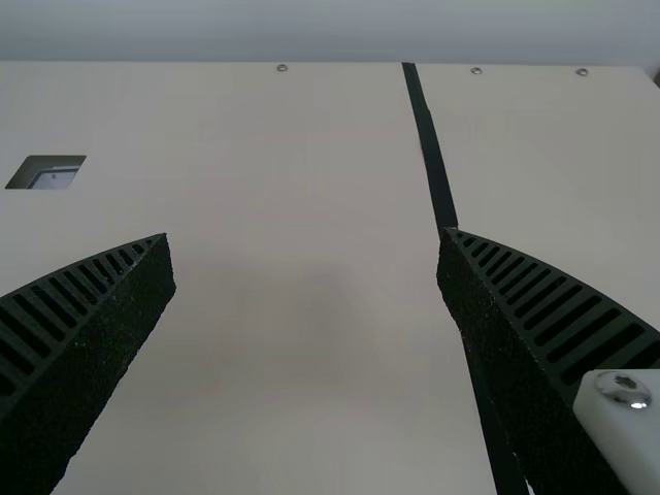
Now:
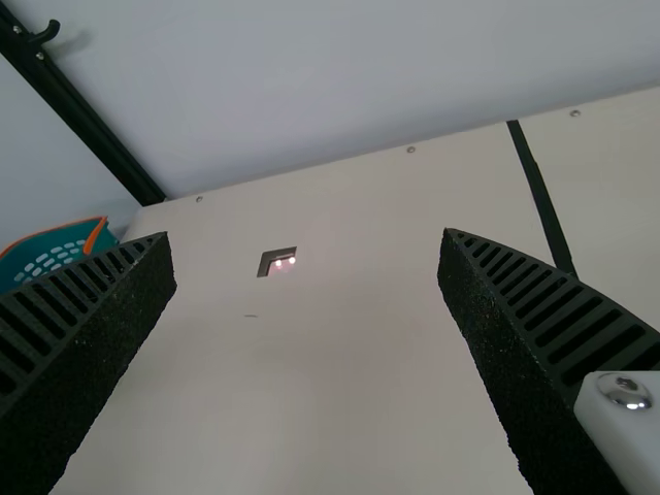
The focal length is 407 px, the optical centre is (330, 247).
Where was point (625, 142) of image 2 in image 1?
[525, 112]
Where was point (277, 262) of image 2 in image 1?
[53, 174]
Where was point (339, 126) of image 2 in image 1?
[194, 16]
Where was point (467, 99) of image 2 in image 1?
[363, 26]
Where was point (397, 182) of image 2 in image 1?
[256, 101]
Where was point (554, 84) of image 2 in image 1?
[459, 36]
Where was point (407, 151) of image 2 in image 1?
[277, 68]
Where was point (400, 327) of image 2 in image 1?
[214, 289]
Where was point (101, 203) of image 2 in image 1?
out of view
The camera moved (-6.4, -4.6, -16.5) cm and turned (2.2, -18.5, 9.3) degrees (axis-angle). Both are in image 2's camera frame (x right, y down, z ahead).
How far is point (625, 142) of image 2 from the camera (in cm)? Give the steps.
Match in image 1: (525, 112)
Lens distortion: small
Corrected for the turn = (525, 112) rotated by (-2.2, 18.5, -9.3) degrees = (686, 51)
Parallax in y = 51 - 142 = -91 px
Pixels from centre = 51 - 247 = -196 px
Depth = (focal length · move down - pixels from centre · move ahead) / parallax = (407 · (-4.6) - (-196) · (-16.5)) / (-91) = (-1872.2 - 3234) / (-91) = -5106.2 / (-91) = 56.1 cm
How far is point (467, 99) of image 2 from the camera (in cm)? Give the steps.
Match in image 1: (363, 26)
Lens distortion: small
Corrected for the turn = (363, 26) rotated by (-2.2, 18.5, -9.3) degrees = (463, 18)
Parallax in y = 18 - 99 = -81 px
Pixels from centre = 18 - 247 = -229 px
Depth = (focal length · move down - pixels from centre · move ahead) / parallax = (407 · (-4.6) - (-229) · (-16.5)) / (-81) = (-1872.2 - 3778.5) / (-81) = -5650.7 / (-81) = 69.8 cm
